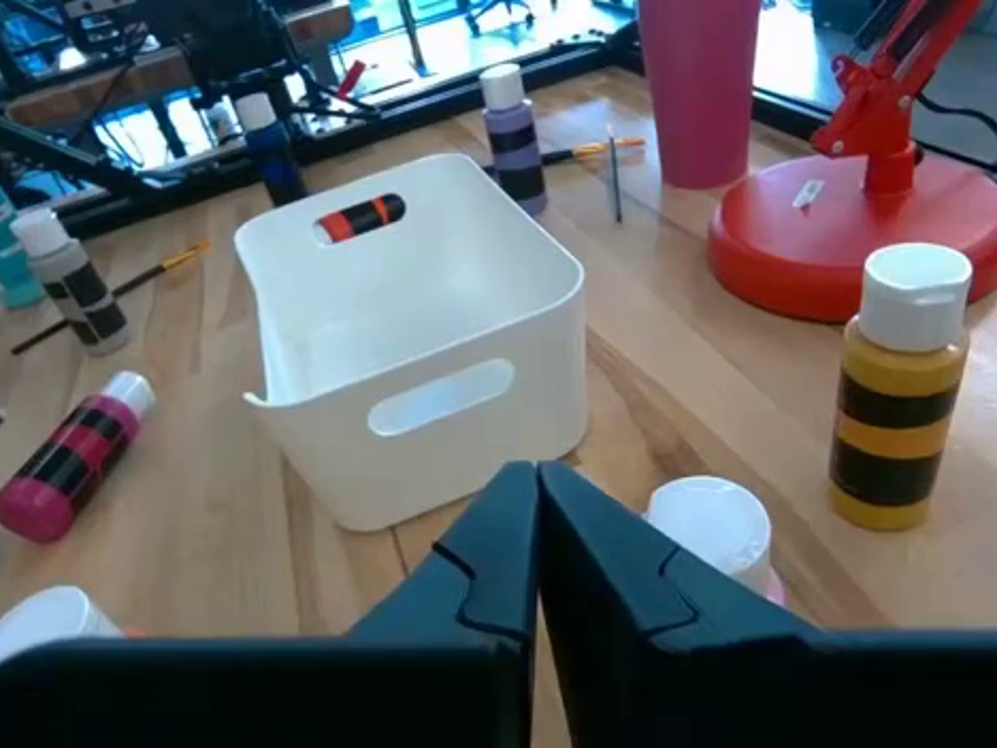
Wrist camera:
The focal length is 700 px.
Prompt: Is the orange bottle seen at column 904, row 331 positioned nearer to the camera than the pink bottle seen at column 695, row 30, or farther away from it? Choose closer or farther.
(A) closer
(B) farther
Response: A

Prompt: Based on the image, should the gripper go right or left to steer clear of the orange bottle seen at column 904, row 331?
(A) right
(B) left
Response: B

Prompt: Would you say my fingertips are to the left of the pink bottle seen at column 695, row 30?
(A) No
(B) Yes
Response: B

